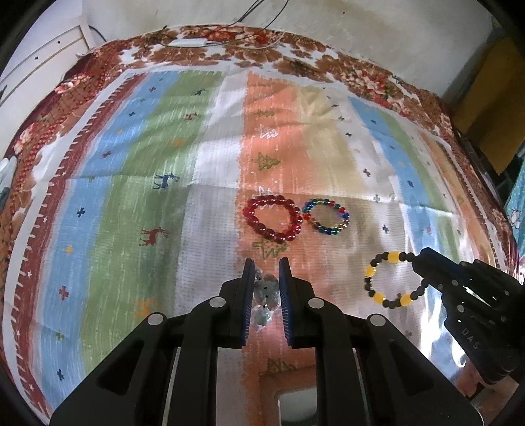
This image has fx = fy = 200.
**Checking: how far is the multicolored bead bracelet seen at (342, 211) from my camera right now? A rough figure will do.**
The multicolored bead bracelet seen at (342, 211) is at a depth of 11 in.

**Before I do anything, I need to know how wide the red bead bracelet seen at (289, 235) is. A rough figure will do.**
A gripper closing on the red bead bracelet seen at (289, 235) needs an opening of about 3 in.

